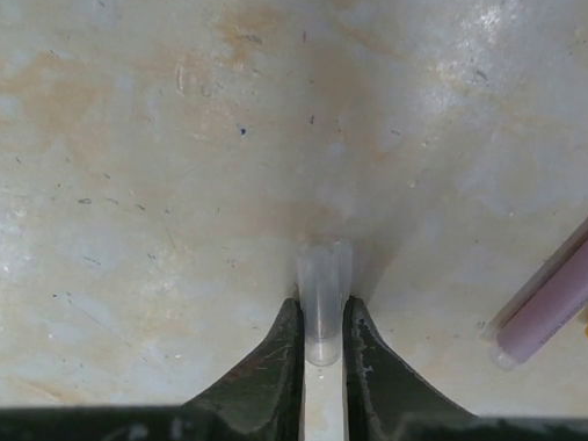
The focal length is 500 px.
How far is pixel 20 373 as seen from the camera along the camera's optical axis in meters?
0.178

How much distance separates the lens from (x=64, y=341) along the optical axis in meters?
0.168

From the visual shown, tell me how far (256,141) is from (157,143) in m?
0.024

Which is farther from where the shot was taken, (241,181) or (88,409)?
(241,181)

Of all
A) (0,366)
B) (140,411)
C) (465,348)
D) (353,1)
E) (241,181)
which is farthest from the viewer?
(0,366)

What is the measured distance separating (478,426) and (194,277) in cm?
12.2

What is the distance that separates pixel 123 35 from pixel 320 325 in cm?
9.0

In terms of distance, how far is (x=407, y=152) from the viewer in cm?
12.0

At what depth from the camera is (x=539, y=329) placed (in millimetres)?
134

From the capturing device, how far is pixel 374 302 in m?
0.146

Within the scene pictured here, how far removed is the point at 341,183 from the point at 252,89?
0.031 meters

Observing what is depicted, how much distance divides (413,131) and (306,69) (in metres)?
0.028

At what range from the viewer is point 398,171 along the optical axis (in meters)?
0.123

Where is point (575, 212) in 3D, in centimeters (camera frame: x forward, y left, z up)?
(12.3, -7.3, 0.2)

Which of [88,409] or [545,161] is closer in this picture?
[88,409]

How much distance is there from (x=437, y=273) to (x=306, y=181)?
4.6 centimetres

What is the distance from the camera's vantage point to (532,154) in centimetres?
11.6

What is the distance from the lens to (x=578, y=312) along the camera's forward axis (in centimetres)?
14.1

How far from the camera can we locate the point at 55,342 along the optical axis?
168 mm

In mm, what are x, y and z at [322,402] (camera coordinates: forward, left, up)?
(173, -10, -63)

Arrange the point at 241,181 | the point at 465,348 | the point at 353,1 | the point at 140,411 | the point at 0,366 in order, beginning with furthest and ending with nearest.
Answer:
1. the point at 0,366
2. the point at 465,348
3. the point at 241,181
4. the point at 353,1
5. the point at 140,411

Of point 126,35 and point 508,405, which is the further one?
point 508,405

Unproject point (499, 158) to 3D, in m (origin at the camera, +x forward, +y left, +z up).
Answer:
(0.118, -0.050, 0.015)
